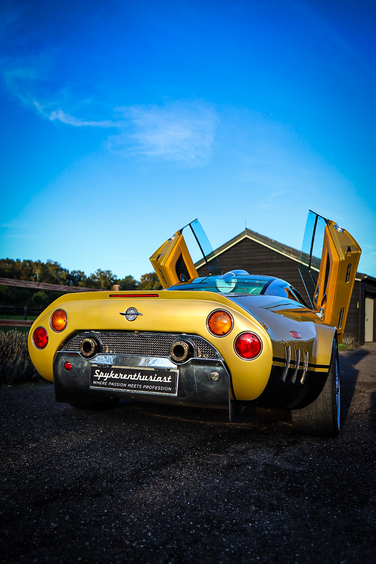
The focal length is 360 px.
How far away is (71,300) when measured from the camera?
2.63 m

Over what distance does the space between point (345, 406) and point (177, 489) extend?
2.71m

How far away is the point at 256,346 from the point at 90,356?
1.15 metres

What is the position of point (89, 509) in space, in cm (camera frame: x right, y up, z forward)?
(-44, -102, 161)

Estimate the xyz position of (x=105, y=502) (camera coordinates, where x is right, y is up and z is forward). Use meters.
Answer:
(-0.38, -1.03, 1.67)

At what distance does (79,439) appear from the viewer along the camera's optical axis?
253cm

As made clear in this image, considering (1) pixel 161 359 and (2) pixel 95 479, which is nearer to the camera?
(2) pixel 95 479

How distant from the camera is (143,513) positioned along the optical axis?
1.59m

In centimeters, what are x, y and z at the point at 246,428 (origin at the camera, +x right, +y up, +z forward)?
(48, -120, 294)

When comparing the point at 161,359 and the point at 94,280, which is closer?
the point at 161,359

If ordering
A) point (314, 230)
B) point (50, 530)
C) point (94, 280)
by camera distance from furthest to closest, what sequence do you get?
point (94, 280) → point (314, 230) → point (50, 530)

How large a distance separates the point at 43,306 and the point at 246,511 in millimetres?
36474

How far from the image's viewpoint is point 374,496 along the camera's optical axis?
5.98 feet

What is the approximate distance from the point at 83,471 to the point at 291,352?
143cm

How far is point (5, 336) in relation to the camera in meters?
5.57

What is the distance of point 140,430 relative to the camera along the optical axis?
2742mm

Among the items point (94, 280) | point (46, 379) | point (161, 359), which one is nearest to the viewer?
point (161, 359)

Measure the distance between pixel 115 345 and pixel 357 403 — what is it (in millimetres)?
3021

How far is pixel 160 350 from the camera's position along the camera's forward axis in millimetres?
2361

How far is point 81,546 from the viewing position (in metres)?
1.35

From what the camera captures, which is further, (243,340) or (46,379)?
(46,379)

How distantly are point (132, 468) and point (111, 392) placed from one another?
20.5 inches

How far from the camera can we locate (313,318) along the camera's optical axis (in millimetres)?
2982
